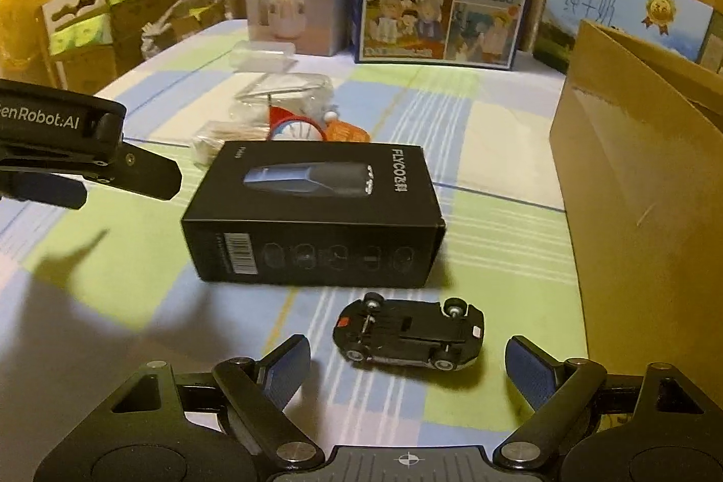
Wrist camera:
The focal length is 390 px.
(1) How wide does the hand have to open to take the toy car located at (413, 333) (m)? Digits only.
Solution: 0.027
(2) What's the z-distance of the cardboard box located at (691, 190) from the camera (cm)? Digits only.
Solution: 10.7
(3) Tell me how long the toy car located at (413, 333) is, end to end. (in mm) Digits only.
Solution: 62
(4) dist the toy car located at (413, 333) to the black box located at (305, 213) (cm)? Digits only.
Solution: 7.2
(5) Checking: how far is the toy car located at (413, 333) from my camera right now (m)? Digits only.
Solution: 0.150
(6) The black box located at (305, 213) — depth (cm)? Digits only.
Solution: 17.0
